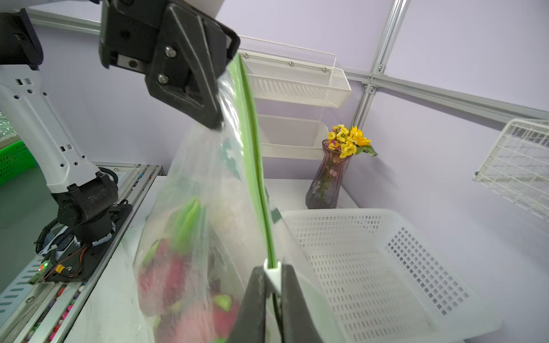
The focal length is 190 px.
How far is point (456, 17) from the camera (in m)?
0.44
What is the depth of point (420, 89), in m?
0.50
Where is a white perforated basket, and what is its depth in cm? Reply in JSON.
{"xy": [397, 297], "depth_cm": 42.7}
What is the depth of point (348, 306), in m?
0.40
